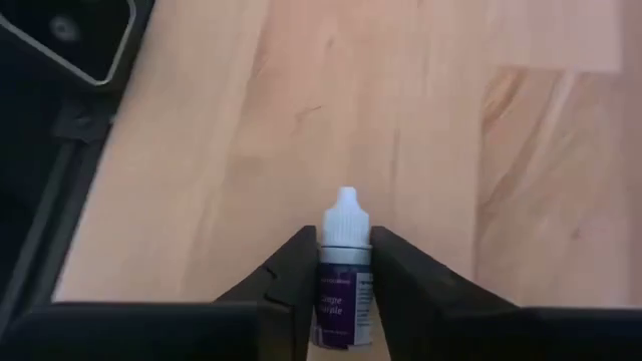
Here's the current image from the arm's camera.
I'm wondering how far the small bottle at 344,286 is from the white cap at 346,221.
approx. 1.9 centimeters
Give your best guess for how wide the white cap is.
approx. 1.3 centimeters
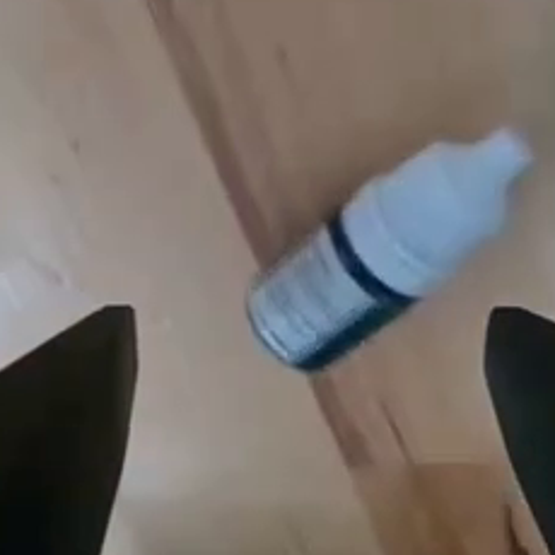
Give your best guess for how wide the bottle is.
approx. 2.0 centimeters
